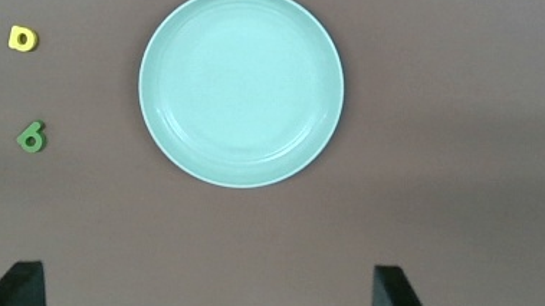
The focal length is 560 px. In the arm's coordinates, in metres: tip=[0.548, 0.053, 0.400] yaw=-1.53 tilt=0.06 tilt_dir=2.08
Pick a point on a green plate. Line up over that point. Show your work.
Green plate: at (242, 88)
Going straight down, the gripper lands at: (257, 78)
Gap right in the image ≈ -0.015 m
Gap up in the image ≈ -0.009 m
Image right, in the arm's axes = (cos(yaw), sin(yaw)) = (cos(-1.53), sin(-1.53)) = (0.041, -0.999)
Image up, in the arm's axes = (-sin(yaw), cos(yaw)) = (0.999, 0.041)
Move = gap right × image right + gap up × image up = -0.015 × (0.041, -0.999) + (-0.009) × (0.999, 0.041) = (-0.010, 0.015) m
Goal = tip + move = (0.548, 0.053) + (-0.010, 0.015) = (0.538, 0.068) m
Distance to move = √((-0.010)² + 0.015²) = 0.018 m
Lined up already (within 0.02 m)? 0.018 < 0.02, so yes
